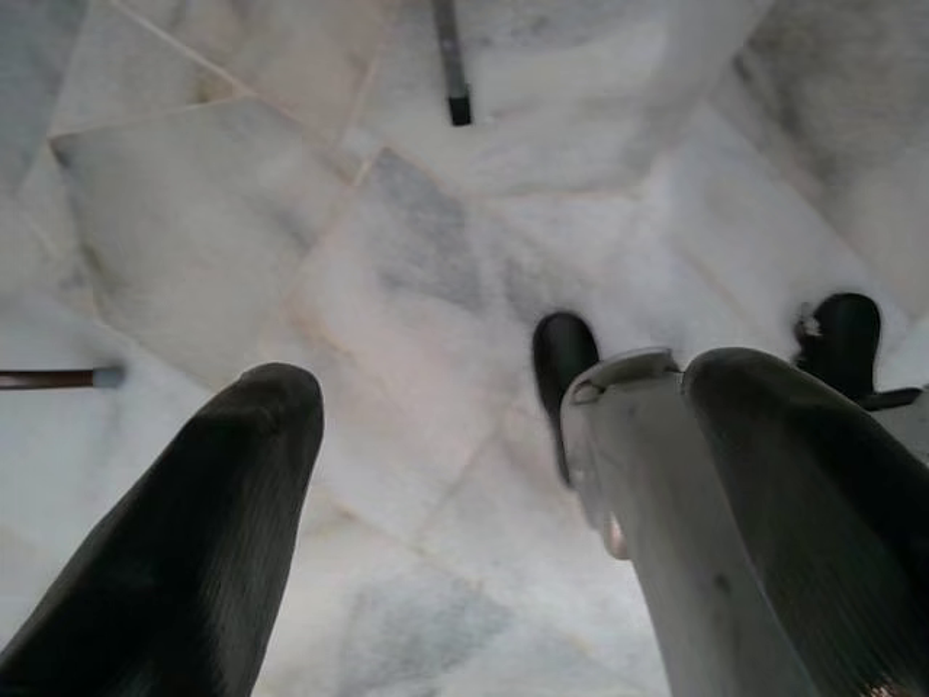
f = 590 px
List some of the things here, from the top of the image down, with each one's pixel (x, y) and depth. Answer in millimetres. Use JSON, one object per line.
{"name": "black shoe", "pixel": [839, 341], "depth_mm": 588}
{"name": "black shoe", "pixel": [565, 347], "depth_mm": 595}

